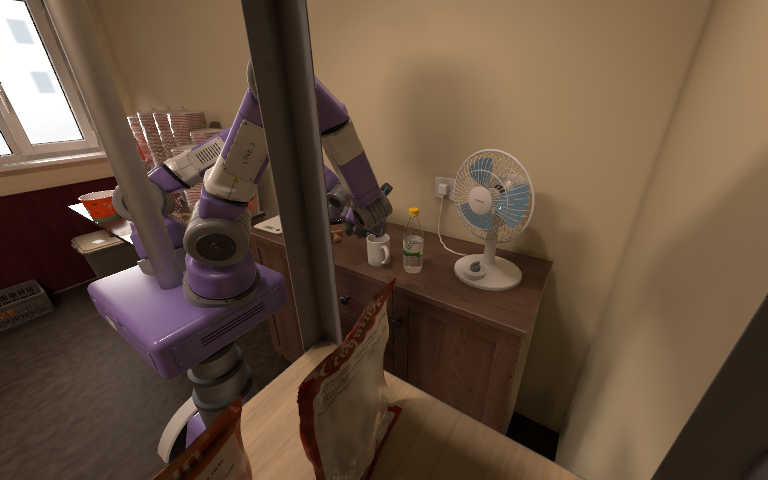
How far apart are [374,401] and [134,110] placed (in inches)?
128.43

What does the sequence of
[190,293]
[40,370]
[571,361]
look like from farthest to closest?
[40,370] > [571,361] > [190,293]

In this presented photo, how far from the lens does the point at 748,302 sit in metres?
0.26

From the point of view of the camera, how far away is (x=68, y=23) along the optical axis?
49.0cm

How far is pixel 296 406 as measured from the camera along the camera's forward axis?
343mm

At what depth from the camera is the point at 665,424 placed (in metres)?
0.35

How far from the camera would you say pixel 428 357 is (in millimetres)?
1026

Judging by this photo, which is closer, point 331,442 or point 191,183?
point 331,442

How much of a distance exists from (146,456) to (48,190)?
2.11 m

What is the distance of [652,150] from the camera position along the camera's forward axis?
821mm

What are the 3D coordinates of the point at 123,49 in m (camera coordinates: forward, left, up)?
(2.244, 1.900, 1.389)

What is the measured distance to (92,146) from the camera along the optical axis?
2.40 m

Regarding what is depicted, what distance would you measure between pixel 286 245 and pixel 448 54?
0.97 meters

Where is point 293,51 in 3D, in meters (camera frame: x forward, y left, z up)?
(0.283, 0.083, 0.174)

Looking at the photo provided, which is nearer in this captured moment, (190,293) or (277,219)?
(190,293)

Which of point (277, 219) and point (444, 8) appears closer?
point (444, 8)

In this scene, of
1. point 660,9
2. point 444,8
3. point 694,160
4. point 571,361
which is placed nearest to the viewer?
point 694,160

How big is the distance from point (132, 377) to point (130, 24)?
88.50 inches

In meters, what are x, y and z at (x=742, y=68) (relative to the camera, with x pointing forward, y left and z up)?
(0.413, -0.481, 0.230)

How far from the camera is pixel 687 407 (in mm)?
311

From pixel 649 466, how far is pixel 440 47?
3.705 feet

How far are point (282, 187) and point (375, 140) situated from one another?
1.05m

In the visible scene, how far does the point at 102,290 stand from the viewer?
71.3cm
